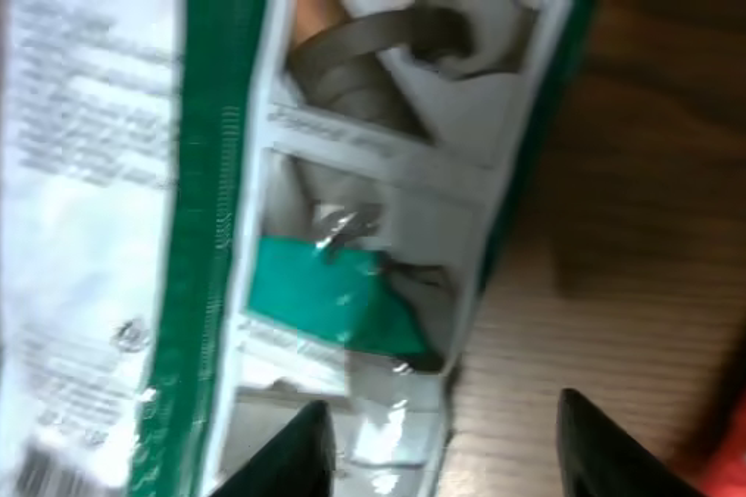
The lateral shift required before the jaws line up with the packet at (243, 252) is 4.3 cm to the left.
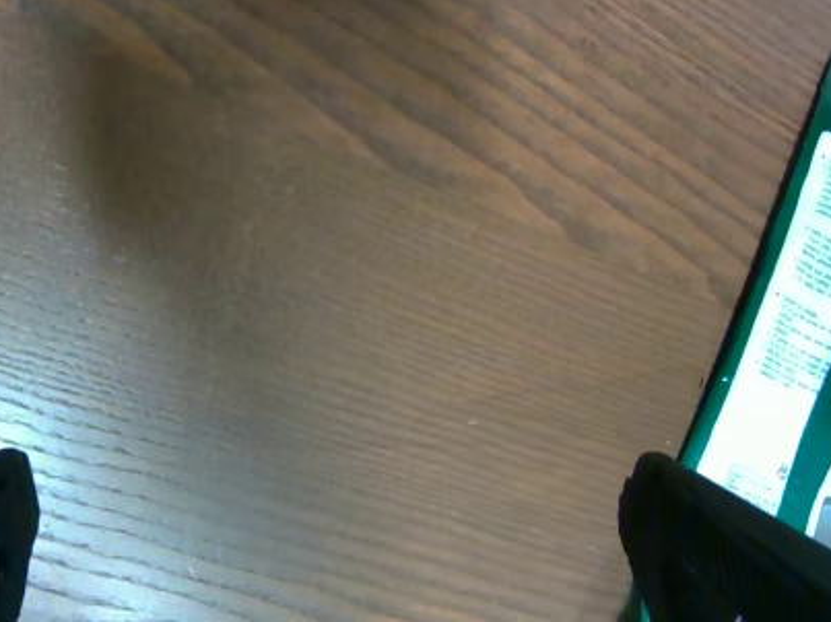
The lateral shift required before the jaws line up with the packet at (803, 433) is 22.6 cm to the right.
